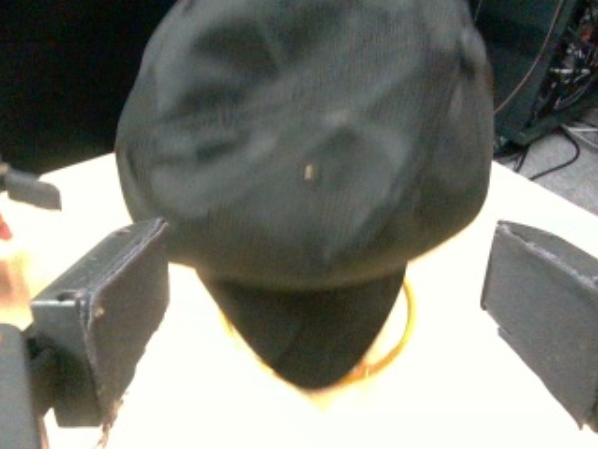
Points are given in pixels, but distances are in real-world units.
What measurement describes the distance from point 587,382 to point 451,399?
23.3 centimetres

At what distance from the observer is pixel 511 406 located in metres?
0.273

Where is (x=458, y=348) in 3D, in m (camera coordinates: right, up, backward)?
(0.118, -0.092, -0.304)

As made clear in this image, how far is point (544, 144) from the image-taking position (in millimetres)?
1659

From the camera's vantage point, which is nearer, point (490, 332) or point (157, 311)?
point (157, 311)

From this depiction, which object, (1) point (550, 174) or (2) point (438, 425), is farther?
(1) point (550, 174)

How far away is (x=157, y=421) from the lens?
0.261 m

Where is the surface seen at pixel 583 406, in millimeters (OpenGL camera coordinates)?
(48, -31, -70)

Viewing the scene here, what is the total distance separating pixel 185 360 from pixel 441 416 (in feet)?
0.590

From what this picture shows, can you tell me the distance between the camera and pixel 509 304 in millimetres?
88

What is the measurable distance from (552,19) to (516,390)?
4.430 ft

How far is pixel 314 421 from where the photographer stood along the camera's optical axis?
0.263 meters

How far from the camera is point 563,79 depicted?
1.515m

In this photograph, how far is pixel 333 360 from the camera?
281mm

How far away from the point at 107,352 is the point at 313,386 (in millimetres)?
234

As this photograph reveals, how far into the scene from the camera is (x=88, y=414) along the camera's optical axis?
0.066 m

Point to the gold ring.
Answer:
[389,347]

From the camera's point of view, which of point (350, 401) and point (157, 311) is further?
point (350, 401)
